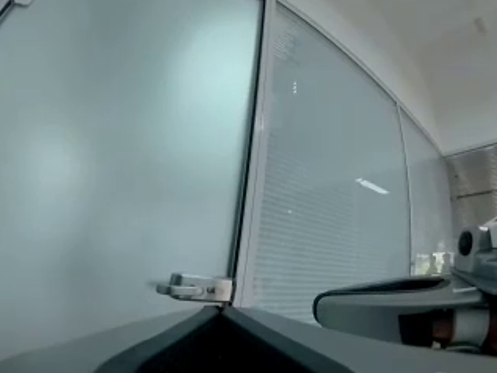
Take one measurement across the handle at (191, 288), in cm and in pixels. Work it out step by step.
Actual span ≈ 19.8 cm
Edge pixels: (157, 285), (231, 292)
Span in pixels = √((231 - 157)² + (292 - 285)²) = 74 px
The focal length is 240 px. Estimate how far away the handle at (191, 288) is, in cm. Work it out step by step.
Depth = focal length × actual span / span in pixels = 240 × 19.8 / 74 = 64.2 cm
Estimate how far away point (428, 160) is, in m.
1.59
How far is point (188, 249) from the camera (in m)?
0.62
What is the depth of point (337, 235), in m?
0.86
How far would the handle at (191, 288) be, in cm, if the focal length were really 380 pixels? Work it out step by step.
Depth = focal length × actual span / span in pixels = 380 × 19.8 / 74 = 101.7 cm
